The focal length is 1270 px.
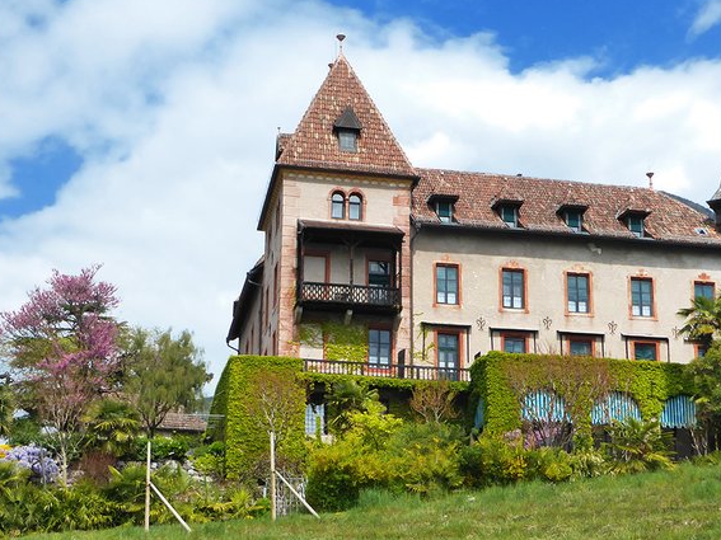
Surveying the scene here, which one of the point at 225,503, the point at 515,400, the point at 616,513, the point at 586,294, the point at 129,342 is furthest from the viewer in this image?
the point at 129,342

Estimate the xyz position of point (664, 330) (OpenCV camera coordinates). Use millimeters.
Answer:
(12127, 2436, 50296)

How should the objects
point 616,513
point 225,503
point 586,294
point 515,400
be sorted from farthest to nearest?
point 586,294 > point 515,400 > point 225,503 > point 616,513

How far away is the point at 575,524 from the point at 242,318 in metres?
38.4

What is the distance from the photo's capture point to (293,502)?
3651 cm

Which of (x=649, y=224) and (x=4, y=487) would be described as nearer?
(x=4, y=487)

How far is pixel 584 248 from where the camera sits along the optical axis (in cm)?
5062

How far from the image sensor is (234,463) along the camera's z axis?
41.8 metres

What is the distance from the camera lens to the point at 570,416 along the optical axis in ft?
138

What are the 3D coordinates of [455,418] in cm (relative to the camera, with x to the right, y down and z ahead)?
(340, 530, 4510)

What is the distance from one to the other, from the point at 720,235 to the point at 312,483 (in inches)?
931

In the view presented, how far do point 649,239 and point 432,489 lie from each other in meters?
19.2

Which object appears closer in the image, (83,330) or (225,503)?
(225,503)

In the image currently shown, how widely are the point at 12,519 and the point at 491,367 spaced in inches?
649

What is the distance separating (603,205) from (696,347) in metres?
7.18

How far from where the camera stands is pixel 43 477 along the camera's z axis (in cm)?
4401

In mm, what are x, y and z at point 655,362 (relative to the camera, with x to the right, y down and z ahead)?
(10552, 3321, 45092)

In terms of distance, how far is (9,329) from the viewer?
59164 mm

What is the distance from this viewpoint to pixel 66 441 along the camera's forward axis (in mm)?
48053

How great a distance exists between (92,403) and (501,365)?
17.3 m

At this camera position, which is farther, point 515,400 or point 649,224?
point 649,224

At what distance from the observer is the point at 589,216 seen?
5176cm

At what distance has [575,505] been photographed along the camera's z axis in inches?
1201
